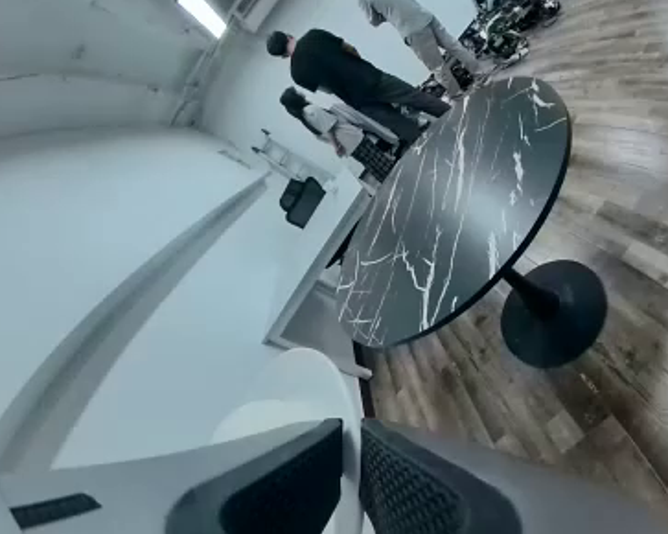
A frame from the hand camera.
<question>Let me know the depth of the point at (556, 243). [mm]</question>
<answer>958</answer>
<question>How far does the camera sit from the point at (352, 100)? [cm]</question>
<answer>205.3</answer>
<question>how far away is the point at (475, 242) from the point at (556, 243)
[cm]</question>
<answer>88.5</answer>
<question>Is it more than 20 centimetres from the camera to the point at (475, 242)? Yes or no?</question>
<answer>Yes</answer>
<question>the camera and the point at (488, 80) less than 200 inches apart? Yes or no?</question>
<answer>Yes</answer>
